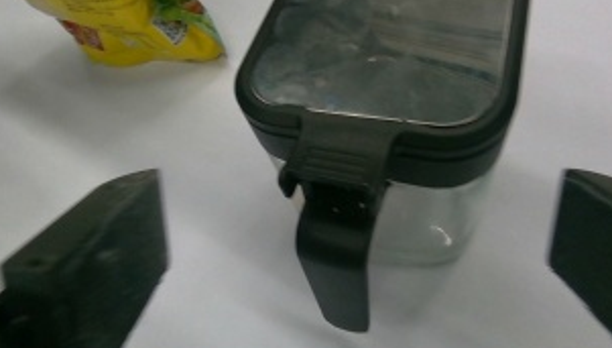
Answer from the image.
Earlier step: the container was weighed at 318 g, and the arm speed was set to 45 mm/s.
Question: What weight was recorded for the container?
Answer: The container was recorded at 318 g.

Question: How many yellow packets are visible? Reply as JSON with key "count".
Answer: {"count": 1}

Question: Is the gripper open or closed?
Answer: Wide open

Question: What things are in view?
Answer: Clear container with black lid and handle, yellow packet, gripper fingers, white surface

Question: When you look at this photo, can you tell me which of the two, the spot at pixel (322,169) or the spot at pixel (556,344), is positioned farther away from the camera that took it? Answer in a sentence.
Answer: Of the spot at pixel (322,169) and the spot at pixel (556,344), the more remote from the camera is the spot at pixel (556,344).

Question: From where this photo was taken, how far away is the jar at (391,76)? Answer in a sentence.
Answer: The camera's distance to the jar at (391,76) comes out to 4.5 in.

Question: I want to know how far the spot at pixel (560,324) is from the camera. Answer in a sentence.
Answer: The spot at pixel (560,324) appears at a camera distance of 5.9 in.

